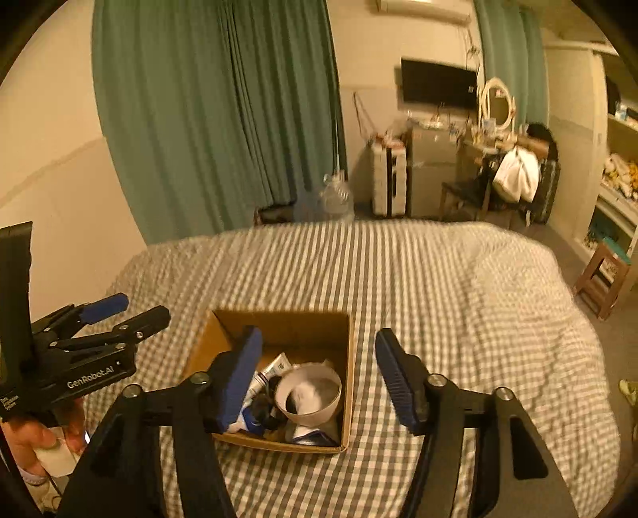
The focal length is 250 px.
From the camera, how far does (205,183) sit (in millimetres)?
1486

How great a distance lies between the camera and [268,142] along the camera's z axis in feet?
7.002

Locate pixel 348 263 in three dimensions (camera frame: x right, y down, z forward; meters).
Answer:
(0.066, -0.008, 0.551)

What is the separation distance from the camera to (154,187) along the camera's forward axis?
1008 mm

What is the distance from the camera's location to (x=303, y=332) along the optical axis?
36.5cm

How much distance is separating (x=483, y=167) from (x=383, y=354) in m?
1.502

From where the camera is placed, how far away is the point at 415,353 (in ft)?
1.230

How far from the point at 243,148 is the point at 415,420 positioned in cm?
241.8

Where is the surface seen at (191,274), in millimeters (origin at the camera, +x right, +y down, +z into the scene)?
(-351, 20, 610)

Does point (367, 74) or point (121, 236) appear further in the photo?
point (367, 74)

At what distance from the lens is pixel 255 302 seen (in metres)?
0.517

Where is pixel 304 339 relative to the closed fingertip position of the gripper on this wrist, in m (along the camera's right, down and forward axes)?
(-0.025, 0.079, 0.250)

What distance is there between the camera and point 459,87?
1479 millimetres

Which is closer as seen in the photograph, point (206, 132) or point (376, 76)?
point (206, 132)

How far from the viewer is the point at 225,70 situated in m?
1.563

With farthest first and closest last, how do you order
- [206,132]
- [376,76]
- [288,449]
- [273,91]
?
[273,91], [376,76], [206,132], [288,449]

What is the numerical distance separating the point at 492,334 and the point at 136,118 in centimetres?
155.2

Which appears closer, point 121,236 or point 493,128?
point 121,236

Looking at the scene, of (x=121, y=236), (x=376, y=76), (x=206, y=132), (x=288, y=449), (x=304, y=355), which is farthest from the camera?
(x=376, y=76)

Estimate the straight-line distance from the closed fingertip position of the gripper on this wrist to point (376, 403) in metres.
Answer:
0.270

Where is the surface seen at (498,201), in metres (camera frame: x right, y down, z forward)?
(1.027, -0.380, 1.102)

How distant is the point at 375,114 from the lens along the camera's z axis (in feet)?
6.067

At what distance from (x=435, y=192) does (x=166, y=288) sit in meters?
2.008

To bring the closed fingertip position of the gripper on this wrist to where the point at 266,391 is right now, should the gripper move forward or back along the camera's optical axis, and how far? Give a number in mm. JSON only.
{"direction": "forward", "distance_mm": 197}

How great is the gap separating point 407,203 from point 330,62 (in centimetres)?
146.1

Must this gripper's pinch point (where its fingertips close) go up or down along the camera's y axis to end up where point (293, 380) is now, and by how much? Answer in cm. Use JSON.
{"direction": "down", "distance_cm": 11.3}

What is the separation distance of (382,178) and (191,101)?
5.038ft
